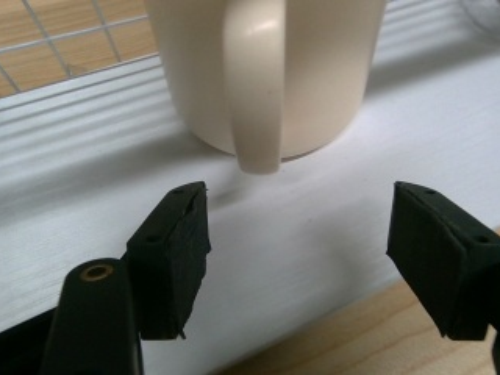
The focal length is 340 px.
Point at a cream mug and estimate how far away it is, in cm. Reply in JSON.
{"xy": [266, 58], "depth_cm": 6.5}
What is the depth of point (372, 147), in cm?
14.5
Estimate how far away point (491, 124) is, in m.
0.152
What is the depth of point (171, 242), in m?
0.071
